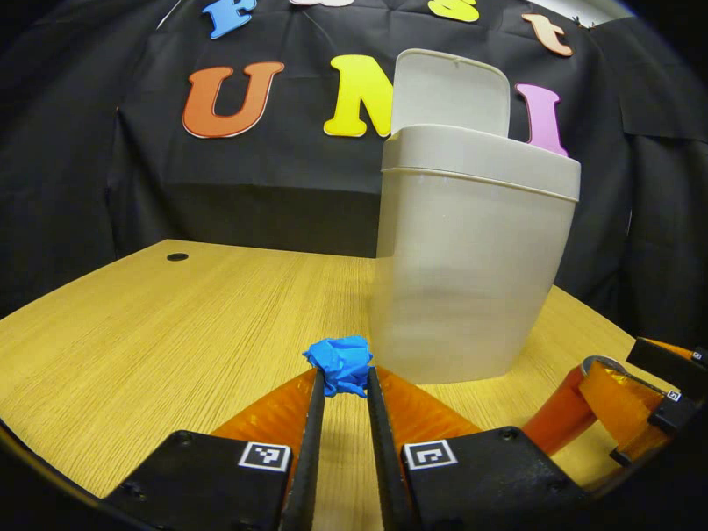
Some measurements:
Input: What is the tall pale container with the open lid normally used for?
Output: Holding rubbish
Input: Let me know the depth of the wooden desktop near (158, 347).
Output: ~0.258 metres
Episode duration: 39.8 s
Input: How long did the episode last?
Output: The episode lasted 39.8 s.
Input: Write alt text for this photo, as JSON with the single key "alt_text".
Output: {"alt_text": "A gripper holds a crumpled blue object above a wooden table, with a pale lidded container behind it and colourful letters on a black backdrop."}
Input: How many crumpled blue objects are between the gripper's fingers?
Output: There is one crumpled blue object between the fingers.
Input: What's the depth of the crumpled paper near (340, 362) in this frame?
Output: ~0.140 metres
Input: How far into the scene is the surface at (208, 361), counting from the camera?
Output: ~0.261 metres
